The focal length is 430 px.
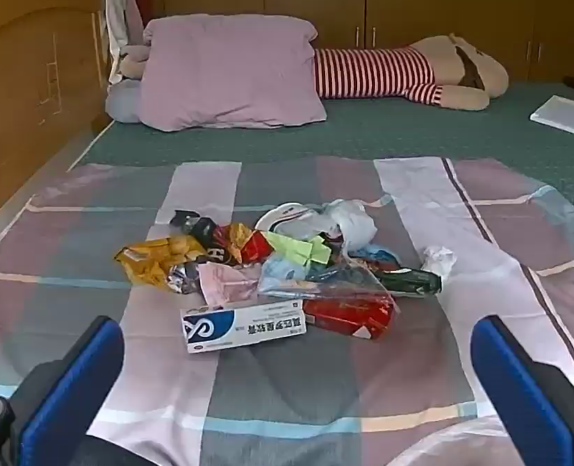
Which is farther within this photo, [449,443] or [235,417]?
[235,417]

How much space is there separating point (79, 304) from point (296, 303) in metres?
0.287

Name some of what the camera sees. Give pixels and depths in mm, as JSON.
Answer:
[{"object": "checked bedsheet", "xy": [146, 380], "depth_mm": 419}, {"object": "flat white-and-blue ointment box", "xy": [244, 326], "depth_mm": 452}]

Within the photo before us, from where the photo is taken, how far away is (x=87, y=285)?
54.7 centimetres

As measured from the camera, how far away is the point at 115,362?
105 mm

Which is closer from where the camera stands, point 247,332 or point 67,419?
point 67,419

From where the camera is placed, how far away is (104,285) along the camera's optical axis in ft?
1.801

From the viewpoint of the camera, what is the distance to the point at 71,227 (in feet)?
2.183

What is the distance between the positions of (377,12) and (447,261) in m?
1.258

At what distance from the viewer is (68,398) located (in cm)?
8.1

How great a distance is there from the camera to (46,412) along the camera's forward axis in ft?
0.237

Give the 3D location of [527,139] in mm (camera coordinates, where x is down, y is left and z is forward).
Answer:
(-236, -632, 979)

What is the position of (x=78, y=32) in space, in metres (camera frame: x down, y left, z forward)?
(-0.514, 0.554, 0.937)

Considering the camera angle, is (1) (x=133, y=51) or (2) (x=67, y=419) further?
(1) (x=133, y=51)

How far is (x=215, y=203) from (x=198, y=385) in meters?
0.380

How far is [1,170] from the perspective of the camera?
0.672 metres

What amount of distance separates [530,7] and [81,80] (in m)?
1.711

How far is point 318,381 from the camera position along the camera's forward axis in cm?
42.1
